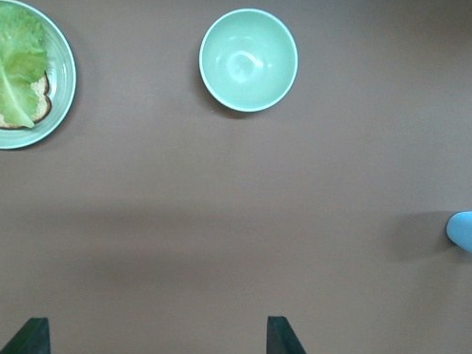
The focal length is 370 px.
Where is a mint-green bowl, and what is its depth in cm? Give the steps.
Location: (248, 59)
Opposite edges: (248, 9), (248, 111)
Span in the image = 111 - 9 = 102 px
Real span ≈ 13.4 cm
Distance from the camera = focal length * real span / span in the image = 370 * 13.4 / 102 = 48.6 cm
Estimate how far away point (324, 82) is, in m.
0.557
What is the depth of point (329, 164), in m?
0.573
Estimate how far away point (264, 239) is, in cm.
57.8
